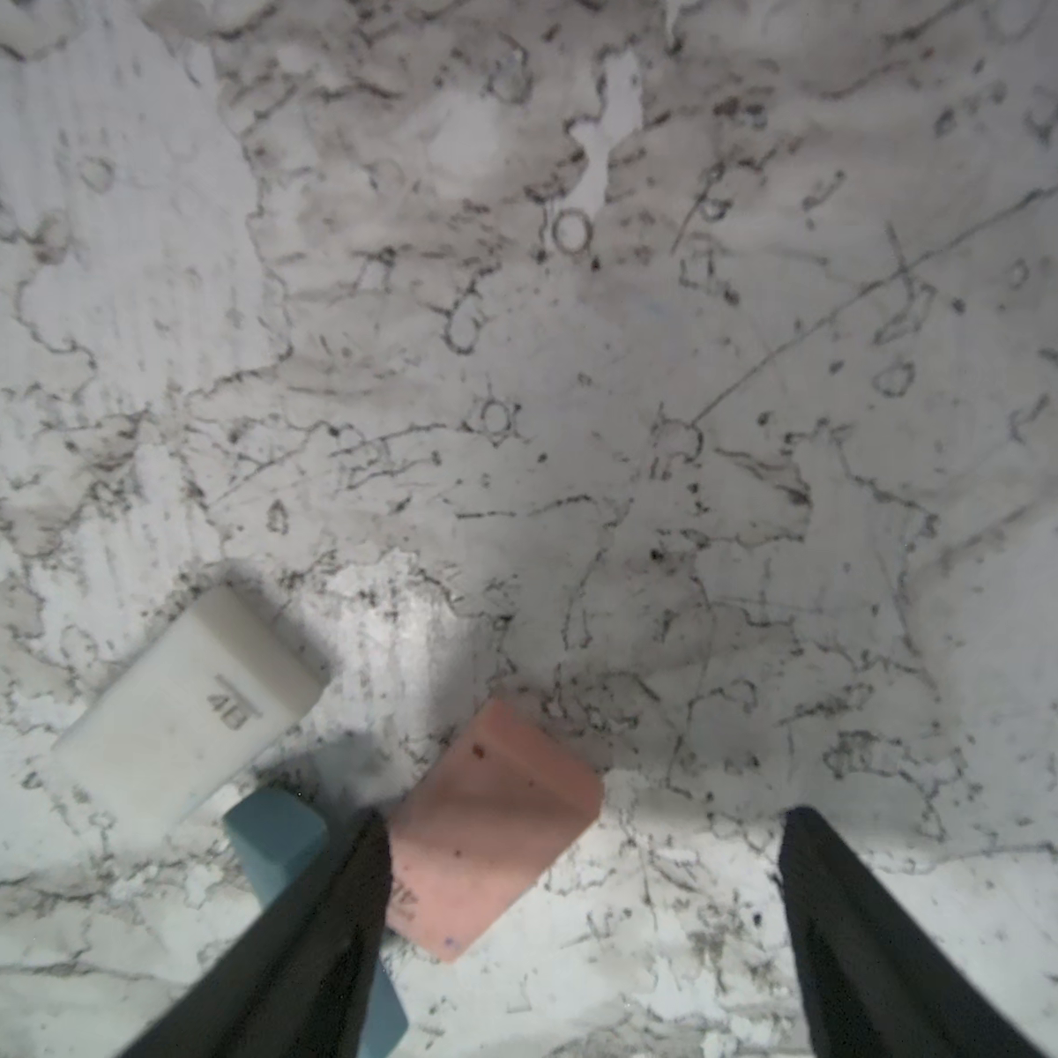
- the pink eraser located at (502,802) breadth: 1.1 in
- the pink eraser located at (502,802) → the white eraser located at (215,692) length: 2.0 in
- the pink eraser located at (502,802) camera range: 3.9 in
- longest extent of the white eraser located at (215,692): 1.7 in
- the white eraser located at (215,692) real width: 0.9 in
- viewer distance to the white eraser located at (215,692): 3.9 in
